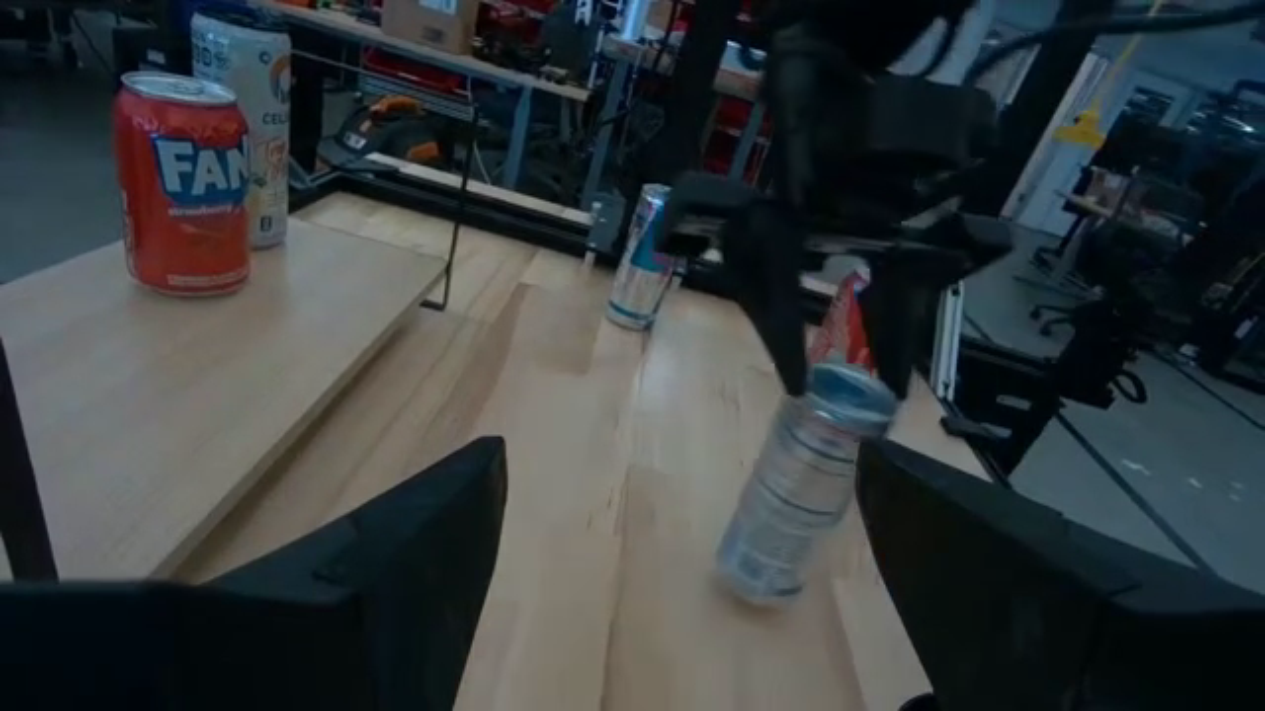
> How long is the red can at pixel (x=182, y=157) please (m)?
I'd put the red can at pixel (x=182, y=157) at 0.127 m.
